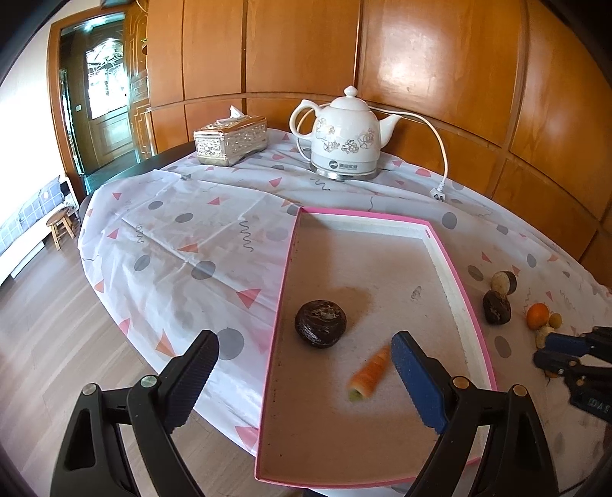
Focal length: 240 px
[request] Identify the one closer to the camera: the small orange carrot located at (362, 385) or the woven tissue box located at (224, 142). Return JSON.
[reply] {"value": "small orange carrot"}
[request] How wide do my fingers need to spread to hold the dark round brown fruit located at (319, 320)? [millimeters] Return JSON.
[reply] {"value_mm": 40}
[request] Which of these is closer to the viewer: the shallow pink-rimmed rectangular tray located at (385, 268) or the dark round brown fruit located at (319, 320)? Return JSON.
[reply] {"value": "dark round brown fruit"}
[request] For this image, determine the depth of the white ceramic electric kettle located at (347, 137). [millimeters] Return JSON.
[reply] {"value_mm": 387}
